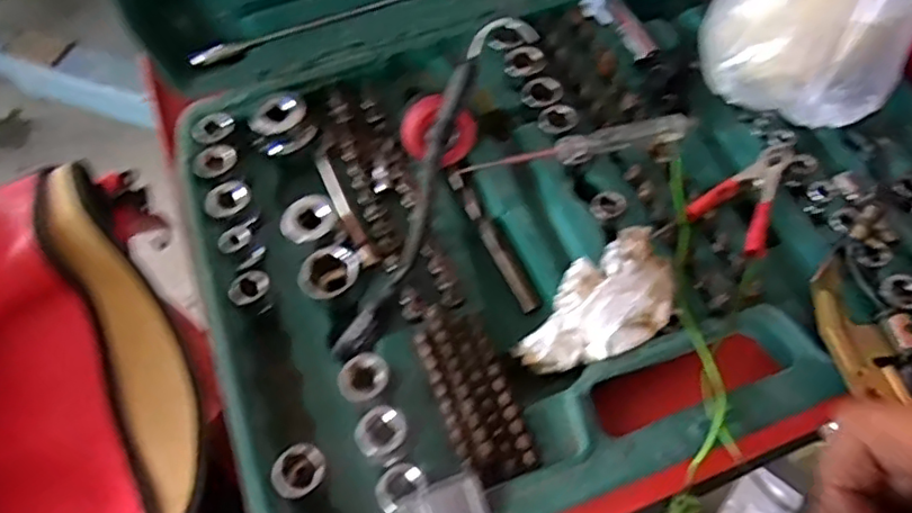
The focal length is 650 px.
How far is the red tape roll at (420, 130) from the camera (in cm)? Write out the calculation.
Endpoints: (399, 130), (477, 130)
Actual size: about 4.9 cm
Apparent size = 477 - 399 = 78 px
Distance = focal length * actual size / apparent size = 650 * 4.9 / 78 = 40.8 cm
